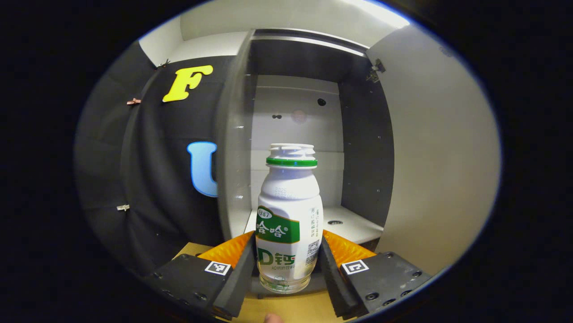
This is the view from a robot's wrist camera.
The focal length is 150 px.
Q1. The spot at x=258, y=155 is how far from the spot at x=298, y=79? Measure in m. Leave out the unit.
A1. 0.379

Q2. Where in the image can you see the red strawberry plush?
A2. No red strawberry plush in view.

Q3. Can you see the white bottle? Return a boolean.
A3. True

